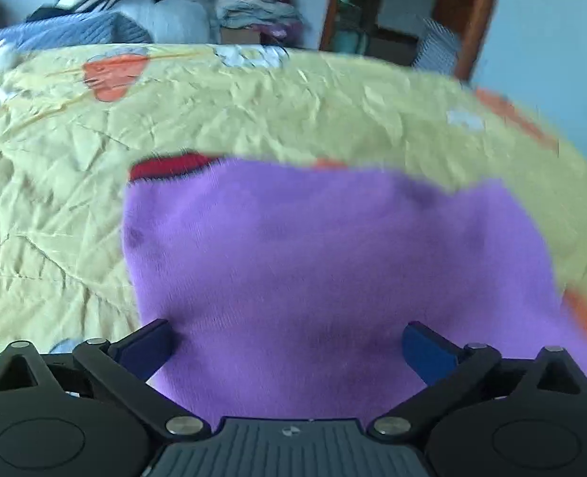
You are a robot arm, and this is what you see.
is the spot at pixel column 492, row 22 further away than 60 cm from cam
Yep

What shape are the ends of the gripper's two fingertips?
The fingertips have rounded ends.

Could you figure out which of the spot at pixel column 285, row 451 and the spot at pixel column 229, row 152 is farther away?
The spot at pixel column 229, row 152

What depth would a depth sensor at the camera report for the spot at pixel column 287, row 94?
36.3 cm

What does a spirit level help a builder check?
It helps check whether a surface is perfectly horizontal or vertical.

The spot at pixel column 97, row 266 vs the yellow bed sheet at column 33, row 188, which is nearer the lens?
The spot at pixel column 97, row 266

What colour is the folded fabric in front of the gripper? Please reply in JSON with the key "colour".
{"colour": "purple"}

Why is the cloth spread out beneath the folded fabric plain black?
It isn't black; it's a pale yellowish cloth with a scattered pattern on it.

